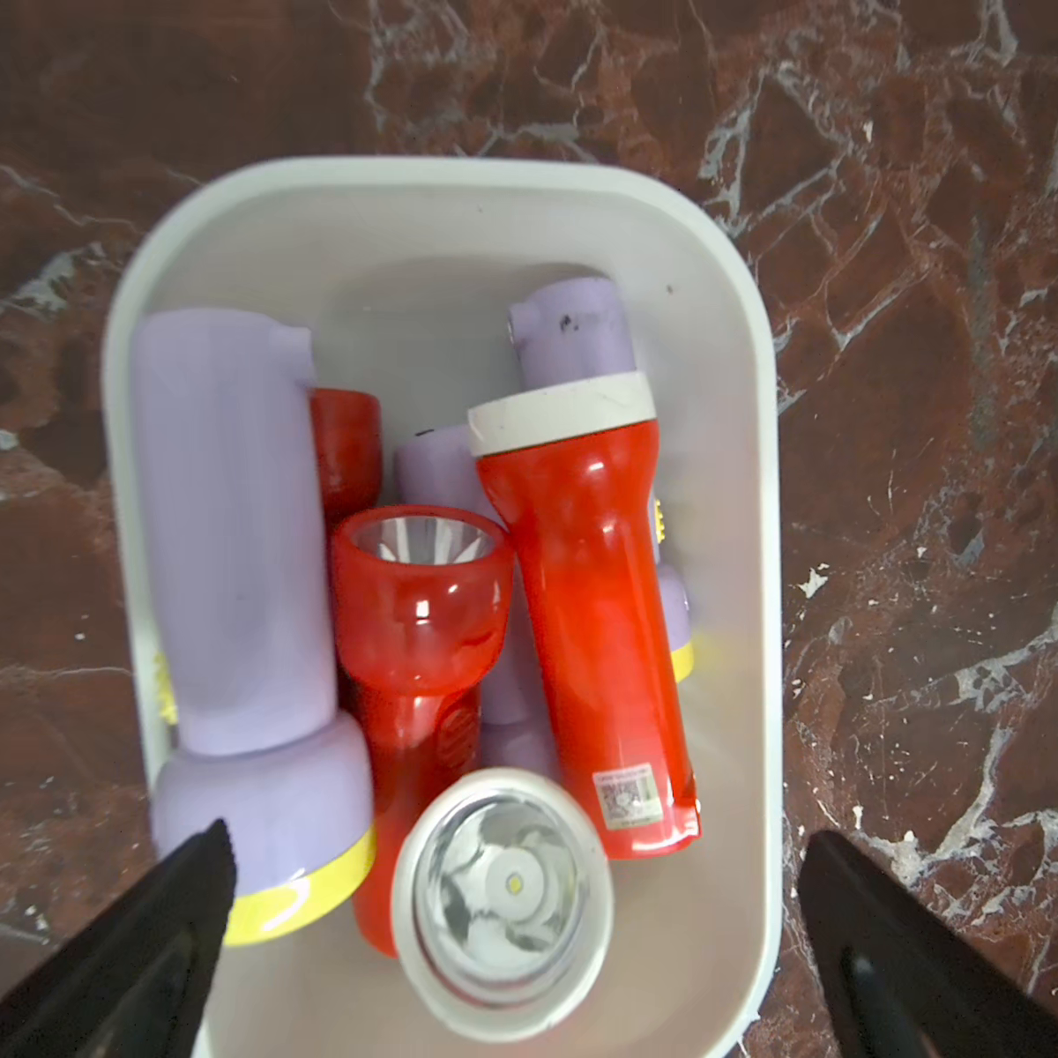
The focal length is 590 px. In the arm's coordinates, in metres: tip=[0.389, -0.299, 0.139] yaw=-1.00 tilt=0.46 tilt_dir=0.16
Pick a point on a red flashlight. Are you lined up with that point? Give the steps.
Red flashlight: pixel (562, 443)
Going straight down, the gripper lands at: (470, 721)
Error right in the image ≈ 0.019 m
Error up in the image ≈ 0.066 m
Image right, in the arm's axes = (cos(yaw), sin(yaw)) = (cos(-1.00), sin(-1.00)) = (0.540, -0.841)
Image up, in the arm's axes = (-sin(yaw), cos(yaw)) = (0.841, 0.540)
Move = error right * image right + error up * image up = 0.019 * (0.540, -0.841) + 0.066 * (0.841, 0.540) = (0.066, 0.020) m
New position = tip + move = (0.389, -0.299) + (0.066, 0.020) = (0.455, -0.279) m
Distance to move = sqrt(0.066^2 + 0.020^2) = 0.069 m
Lined up (within 0.02 m)? 0.069 >= 0.02, so no
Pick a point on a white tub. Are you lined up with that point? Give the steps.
White tub: pixel (386, 251)
Going straight down, the gripper lands at: (470, 721)
Error right in the image ≈ -0.020 m
Error up in the image ≈ 0.120 m
Image right, in the arm's axes = (cos(yaw), sin(yaw)) = (cos(-1.00), sin(-1.00)) = (0.540, -0.841)
Image up, in the arm's axes = (-sin(yaw), cos(yaw)) = (0.841, 0.540)
Move = error right * image right + error up * image up = -0.020 * (0.540, -0.841) + 0.120 * (0.841, 0.540) = (0.090, 0.082) m
New position = tip + move = (0.389, -0.299) + (0.090, 0.082) = (0.479, -0.217) m
Distance to move = sqrt(0.090^2 + 0.082^2) = 0.122 m
Lined up (within 0.02 m)? 0.122 >= 0.02, so no
